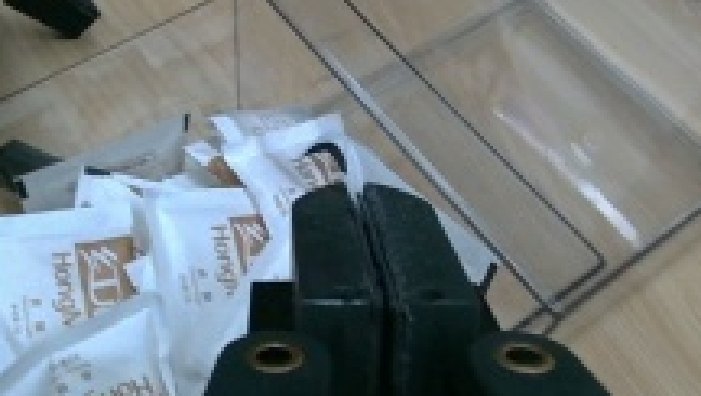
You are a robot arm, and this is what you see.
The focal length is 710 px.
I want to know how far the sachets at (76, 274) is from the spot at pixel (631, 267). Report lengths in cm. 16.2 centimeters.
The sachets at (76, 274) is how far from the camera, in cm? 21.7 centimeters.
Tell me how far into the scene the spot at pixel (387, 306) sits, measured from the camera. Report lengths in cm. 8.2 centimeters.
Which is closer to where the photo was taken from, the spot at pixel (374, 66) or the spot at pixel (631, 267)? The spot at pixel (631, 267).
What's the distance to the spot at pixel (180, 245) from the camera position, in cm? 22.4 centimeters.
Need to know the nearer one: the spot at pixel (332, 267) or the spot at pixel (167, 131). The spot at pixel (332, 267).
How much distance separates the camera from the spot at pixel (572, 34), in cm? 38.5 centimeters.
